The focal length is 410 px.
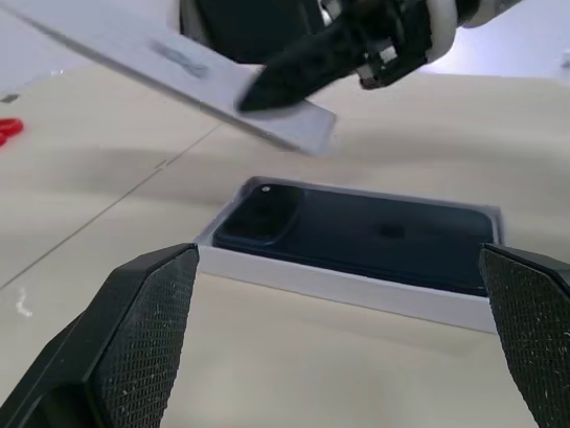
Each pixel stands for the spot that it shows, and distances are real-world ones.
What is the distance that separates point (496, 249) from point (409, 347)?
11.1cm

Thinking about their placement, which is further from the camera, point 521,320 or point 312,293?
point 312,293

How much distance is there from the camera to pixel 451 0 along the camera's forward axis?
213mm

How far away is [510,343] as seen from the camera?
8.6 cm

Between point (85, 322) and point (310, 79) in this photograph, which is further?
point (310, 79)

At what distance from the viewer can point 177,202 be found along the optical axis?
32.1 cm

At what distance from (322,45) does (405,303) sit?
14.7 cm

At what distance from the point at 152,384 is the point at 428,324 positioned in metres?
0.162

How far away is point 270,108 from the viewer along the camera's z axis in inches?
9.51

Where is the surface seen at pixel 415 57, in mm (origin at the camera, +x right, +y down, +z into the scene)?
(74, -88, 230)

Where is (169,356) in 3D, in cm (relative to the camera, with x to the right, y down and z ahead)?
(-2.3, 2.8, 8.2)

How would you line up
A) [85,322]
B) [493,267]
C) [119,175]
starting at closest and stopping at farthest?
[85,322] < [493,267] < [119,175]

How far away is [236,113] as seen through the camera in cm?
23.8

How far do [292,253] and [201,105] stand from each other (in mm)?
98

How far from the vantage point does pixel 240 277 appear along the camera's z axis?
0.789 ft

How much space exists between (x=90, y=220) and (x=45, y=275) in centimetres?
6.1

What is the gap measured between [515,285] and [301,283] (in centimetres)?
15.2

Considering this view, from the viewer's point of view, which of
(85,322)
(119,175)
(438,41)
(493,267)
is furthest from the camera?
(119,175)

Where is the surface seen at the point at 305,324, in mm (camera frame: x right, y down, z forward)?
(11, 57, 210)

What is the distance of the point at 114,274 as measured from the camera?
0.252 feet

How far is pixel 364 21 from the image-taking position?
221 mm

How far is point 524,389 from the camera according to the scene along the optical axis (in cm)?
7.9

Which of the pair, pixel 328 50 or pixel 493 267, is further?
pixel 328 50
